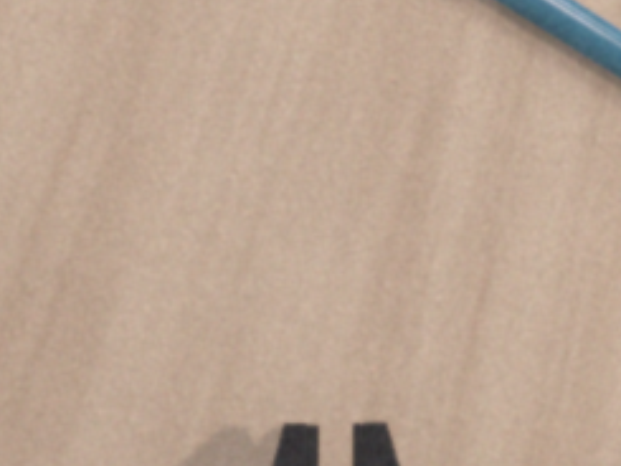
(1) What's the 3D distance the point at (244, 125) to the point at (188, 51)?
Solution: Straight line: 18 millimetres.
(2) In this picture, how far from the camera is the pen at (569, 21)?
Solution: It's about 190 millimetres away.
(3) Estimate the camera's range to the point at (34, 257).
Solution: Somewhere near 152 millimetres.
